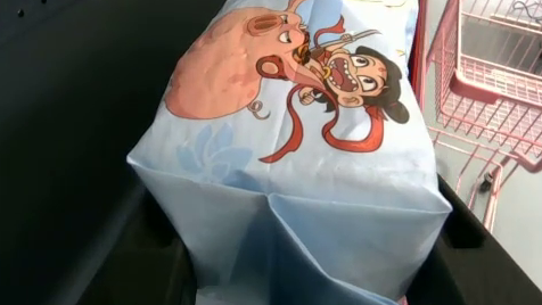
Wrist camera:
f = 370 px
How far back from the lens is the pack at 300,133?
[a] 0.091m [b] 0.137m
a
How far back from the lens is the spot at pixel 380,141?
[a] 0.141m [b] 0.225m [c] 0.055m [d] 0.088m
d
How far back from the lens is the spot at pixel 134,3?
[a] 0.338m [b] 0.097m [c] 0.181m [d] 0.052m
a
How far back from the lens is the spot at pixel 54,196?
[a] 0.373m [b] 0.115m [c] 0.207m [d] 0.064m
c
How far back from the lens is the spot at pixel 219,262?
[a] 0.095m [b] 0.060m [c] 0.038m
a
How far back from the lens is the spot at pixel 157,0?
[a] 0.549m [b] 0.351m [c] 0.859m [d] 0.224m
b
